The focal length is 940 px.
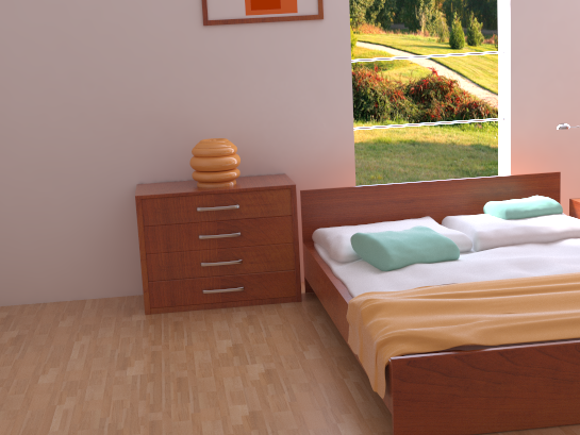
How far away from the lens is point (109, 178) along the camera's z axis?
508cm

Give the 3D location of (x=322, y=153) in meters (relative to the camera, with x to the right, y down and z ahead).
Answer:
(0.18, -0.35, 5.22)

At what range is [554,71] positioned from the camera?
209 inches

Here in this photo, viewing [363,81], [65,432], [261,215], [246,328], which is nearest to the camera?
[65,432]

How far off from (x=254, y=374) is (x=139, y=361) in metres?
0.57

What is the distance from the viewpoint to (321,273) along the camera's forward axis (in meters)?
4.45

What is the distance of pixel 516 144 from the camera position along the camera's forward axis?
5.35 meters

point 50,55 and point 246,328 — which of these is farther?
point 50,55

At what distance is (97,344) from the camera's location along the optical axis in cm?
438

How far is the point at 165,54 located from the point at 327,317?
1.64 meters

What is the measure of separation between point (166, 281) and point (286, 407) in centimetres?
149

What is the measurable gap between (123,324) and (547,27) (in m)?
2.81

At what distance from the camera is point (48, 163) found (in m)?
5.02

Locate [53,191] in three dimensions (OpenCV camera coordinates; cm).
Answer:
(-127, -14, 505)

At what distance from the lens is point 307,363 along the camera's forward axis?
3983 millimetres

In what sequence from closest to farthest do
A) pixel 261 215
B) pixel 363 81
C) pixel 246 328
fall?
1. pixel 246 328
2. pixel 261 215
3. pixel 363 81

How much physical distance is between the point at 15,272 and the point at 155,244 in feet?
2.94

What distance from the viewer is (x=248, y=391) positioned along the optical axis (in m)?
3.69

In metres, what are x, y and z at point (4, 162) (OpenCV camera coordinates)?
(-1.52, -0.29, 4.99)

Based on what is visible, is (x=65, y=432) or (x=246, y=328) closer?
(x=65, y=432)

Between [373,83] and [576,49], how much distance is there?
7.26ft

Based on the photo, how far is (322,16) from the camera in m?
5.07

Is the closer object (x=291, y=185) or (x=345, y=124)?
(x=291, y=185)
